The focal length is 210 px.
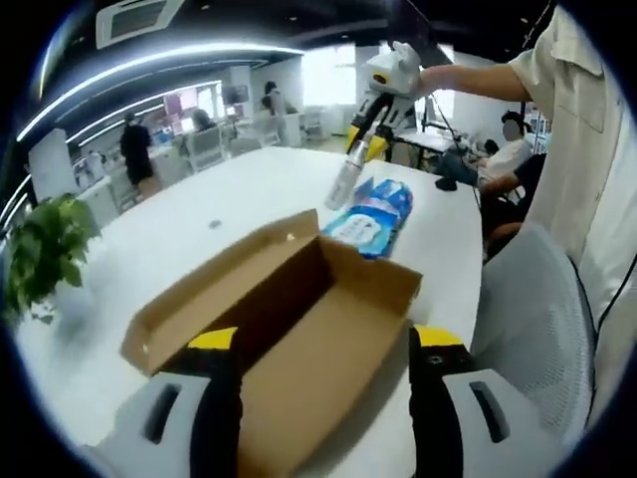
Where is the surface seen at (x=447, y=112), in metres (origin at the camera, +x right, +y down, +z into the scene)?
(2.339, -2.421, 3.043)

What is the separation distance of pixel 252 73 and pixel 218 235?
7108 mm

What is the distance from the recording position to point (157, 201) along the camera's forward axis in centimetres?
66.0

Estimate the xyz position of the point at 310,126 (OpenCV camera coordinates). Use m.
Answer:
(-0.384, -2.588, 4.461)

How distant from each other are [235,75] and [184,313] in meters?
6.627

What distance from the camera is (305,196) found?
59.4 centimetres

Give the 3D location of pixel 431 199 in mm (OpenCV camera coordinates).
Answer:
(318, -114, 575)

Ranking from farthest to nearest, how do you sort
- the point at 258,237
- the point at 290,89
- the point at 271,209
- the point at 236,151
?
the point at 290,89 → the point at 236,151 → the point at 271,209 → the point at 258,237

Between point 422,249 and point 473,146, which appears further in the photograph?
point 473,146

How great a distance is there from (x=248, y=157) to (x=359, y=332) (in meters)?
1.044

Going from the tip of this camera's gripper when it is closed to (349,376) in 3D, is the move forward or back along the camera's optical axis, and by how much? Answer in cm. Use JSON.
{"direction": "forward", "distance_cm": 8.9}

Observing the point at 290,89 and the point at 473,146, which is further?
the point at 290,89

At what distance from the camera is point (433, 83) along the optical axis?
261mm

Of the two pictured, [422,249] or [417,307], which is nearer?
[417,307]

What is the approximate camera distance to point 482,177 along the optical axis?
1.267m

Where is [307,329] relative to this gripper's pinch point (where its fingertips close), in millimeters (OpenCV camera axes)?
(-24, 76, 146)

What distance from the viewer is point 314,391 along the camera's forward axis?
0.649 feet

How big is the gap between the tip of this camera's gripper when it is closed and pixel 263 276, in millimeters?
134

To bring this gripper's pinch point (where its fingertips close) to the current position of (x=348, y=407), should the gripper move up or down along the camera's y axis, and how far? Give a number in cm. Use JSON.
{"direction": "down", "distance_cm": 14.3}

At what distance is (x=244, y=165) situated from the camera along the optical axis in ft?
2.930

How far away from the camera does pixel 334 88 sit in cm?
431.0

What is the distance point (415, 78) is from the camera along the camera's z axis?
0.223 m

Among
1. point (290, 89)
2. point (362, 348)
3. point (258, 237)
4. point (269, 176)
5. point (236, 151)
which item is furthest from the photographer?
point (290, 89)

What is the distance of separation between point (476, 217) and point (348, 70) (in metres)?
5.268

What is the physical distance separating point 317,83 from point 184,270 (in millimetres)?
5745

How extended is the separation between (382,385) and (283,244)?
27.3 cm

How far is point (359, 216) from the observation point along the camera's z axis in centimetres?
43.9
